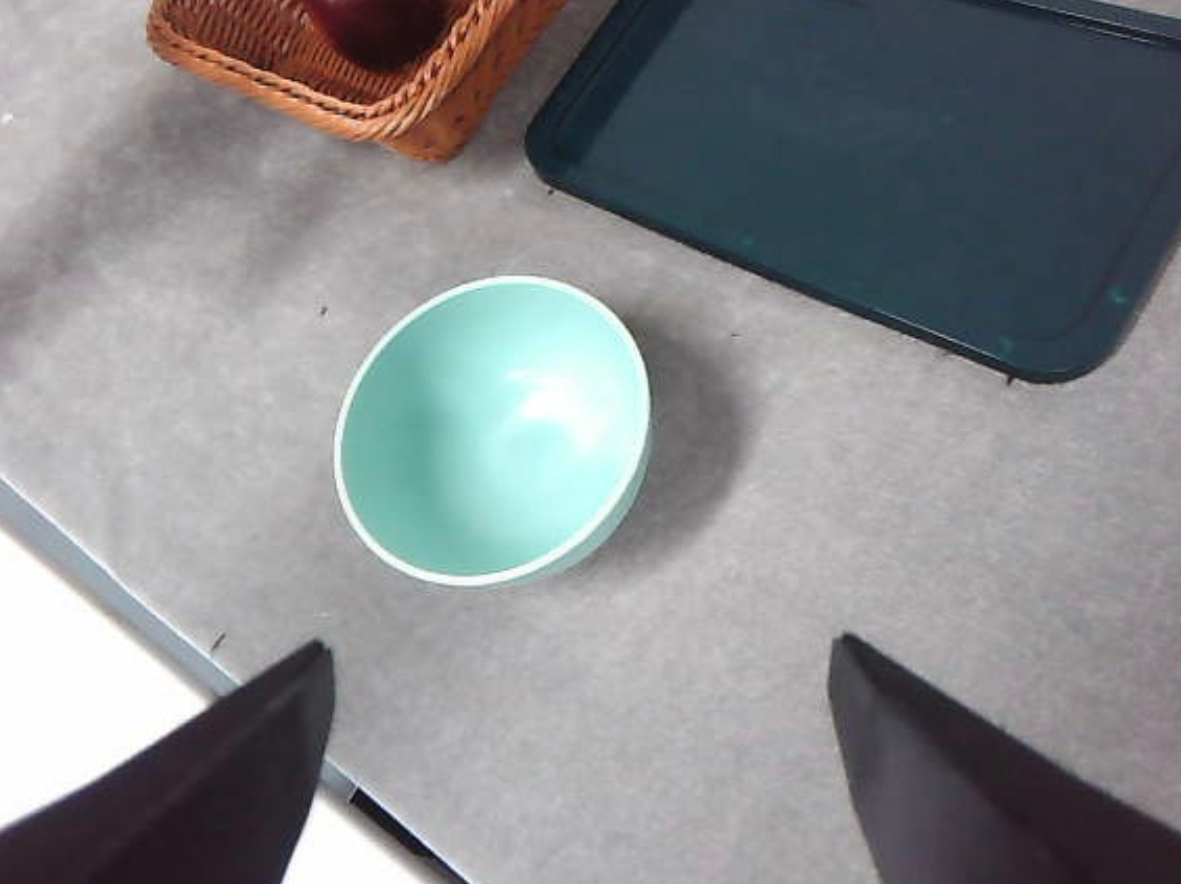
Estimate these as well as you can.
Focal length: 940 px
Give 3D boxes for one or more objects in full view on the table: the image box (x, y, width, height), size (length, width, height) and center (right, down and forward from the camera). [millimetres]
mint green bowl: [334, 276, 316, 311], [116, 114, 57], [-30, 1, 360] mm

